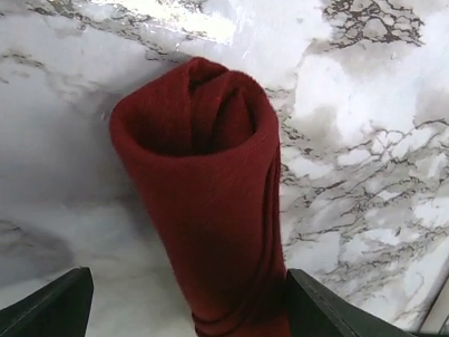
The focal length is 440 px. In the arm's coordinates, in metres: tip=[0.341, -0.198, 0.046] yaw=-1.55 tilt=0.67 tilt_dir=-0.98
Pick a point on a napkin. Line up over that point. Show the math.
Napkin: at (214, 208)
Where the gripper would land: (187, 279)
Gap right in the picture ≈ 0.006 m
Gap up in the picture ≈ 0.029 m
Picture right, in the arm's axes = (cos(yaw), sin(yaw)) = (cos(-1.55), sin(-1.55)) = (0.021, -1.000)
Picture up, in the arm's axes = (-sin(yaw), cos(yaw)) = (1.000, 0.021)
Move = gap right × picture right + gap up × picture up = 0.006 × (0.021, -1.000) + 0.029 × (1.000, 0.021) = (0.029, -0.005) m
Target = tip + move = (0.341, -0.198) + (0.029, -0.005) = (0.370, -0.203) m
Distance to move = √(0.029² + (-0.005)²) = 0.029 m
Lined up already (within 0.02 m)? 0.029 ≥ 0.02, so no
